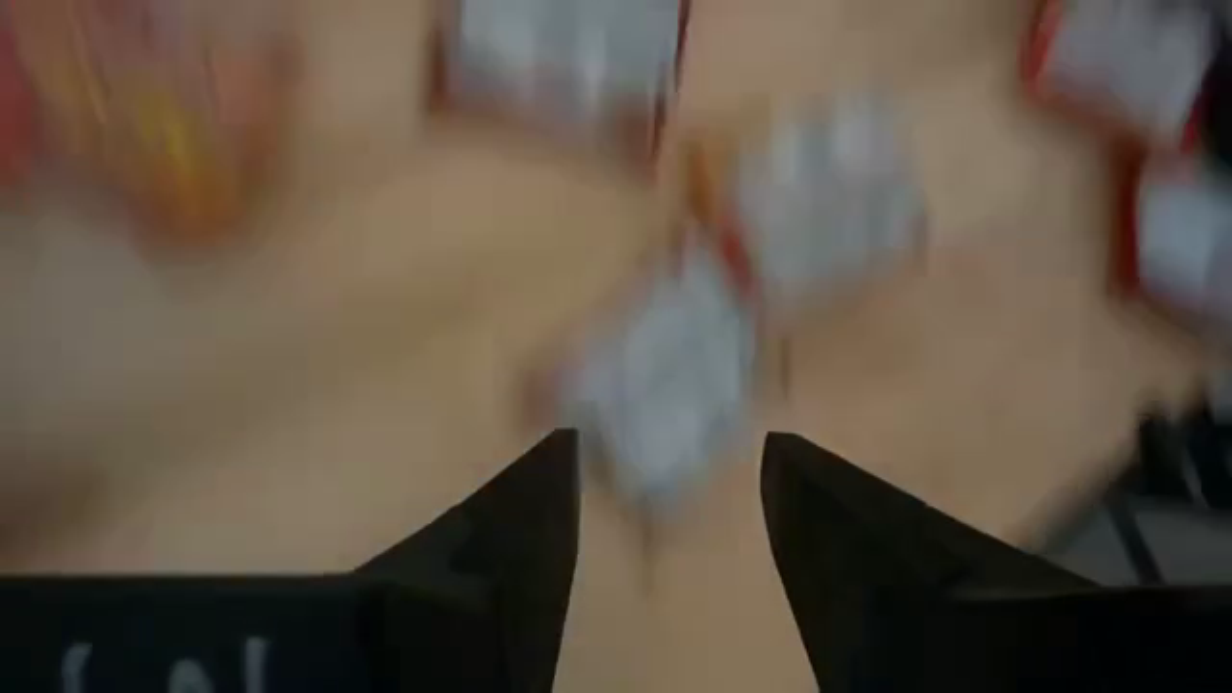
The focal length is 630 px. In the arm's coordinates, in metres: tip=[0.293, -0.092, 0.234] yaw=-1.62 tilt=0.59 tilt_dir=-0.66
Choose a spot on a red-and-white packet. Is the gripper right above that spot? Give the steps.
Red-and-white packet: at (563, 66)
Spot straight below the gripper: (480, 441)
Offset right in the picture ≈ 0.035 m
Offset up in the picture ≈ 0.203 m
Picture right, in the arm's axes = (cos(yaw), sin(yaw)) = (cos(-1.62), sin(-1.62)) = (-0.049, -0.999)
Picture up, in the arm's axes = (-sin(yaw), cos(yaw)) = (0.999, -0.049)
Move = offset right · picture right + offset up · picture up = 0.035 · (-0.049, -0.999) + 0.203 · (0.999, -0.049) = (0.201, -0.045) m
Target = tip + move = (0.293, -0.092) + (0.201, -0.045) = (0.494, -0.137) m
Distance to move = √(0.201² + (-0.045)²) = 0.206 m
Lined up (within 0.02 m)? 0.206 ≥ 0.02, so no
